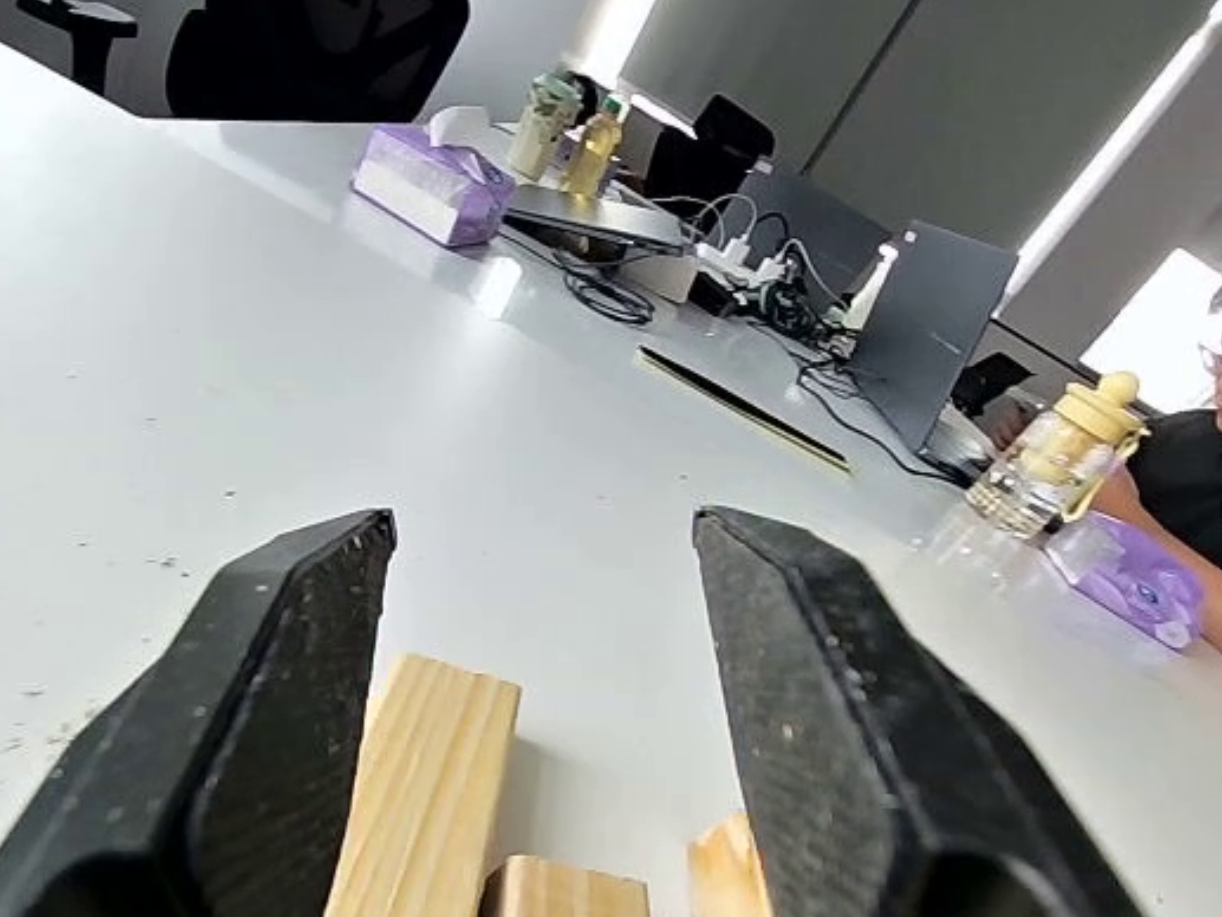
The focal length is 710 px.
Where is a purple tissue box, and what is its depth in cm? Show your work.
Location: (445, 192)
Edge pixels: (365, 154), (500, 216)
Size in the image = √((500 - 365)² + (216 - 154)²) = 149 px
True size ≈ 12.4 cm
Distance from the camera = focal length × true size / size in the image = 710 × 12.4 / 149 = 59.1 cm
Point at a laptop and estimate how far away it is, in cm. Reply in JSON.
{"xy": [908, 339], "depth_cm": 92.2}
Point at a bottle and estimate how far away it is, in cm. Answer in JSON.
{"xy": [1050, 471], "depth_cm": 71.5}
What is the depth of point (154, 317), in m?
0.29
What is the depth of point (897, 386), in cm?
91.7
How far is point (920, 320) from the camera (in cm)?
90.5
